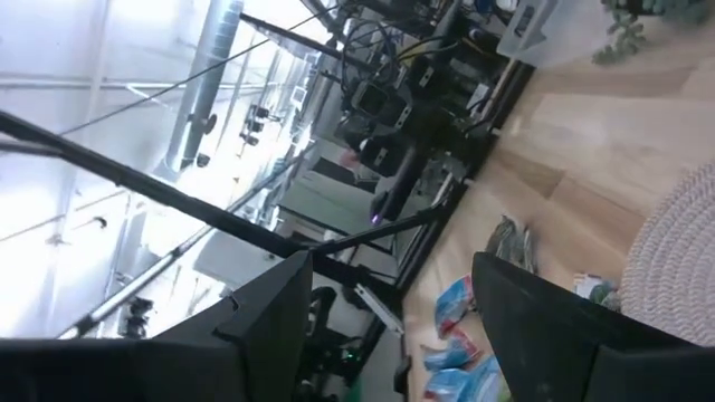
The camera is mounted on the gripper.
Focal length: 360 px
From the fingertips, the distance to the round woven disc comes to 23.4 centimeters.
